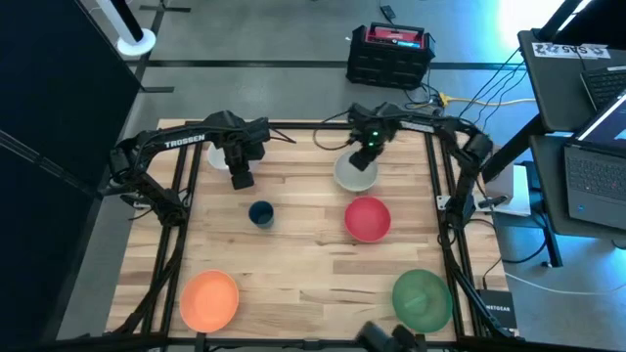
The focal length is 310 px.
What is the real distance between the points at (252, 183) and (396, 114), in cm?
44.1
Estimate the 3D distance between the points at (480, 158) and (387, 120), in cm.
24.5
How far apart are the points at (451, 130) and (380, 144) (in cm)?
26.3
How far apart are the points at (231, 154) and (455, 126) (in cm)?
57.2
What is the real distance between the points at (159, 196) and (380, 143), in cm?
65.0
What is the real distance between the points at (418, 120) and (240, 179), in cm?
50.5
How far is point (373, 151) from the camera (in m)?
0.991
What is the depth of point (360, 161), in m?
0.979
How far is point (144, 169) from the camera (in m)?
0.696
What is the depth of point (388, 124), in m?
0.832
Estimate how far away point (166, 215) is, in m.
0.922
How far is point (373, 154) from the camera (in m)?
1.008
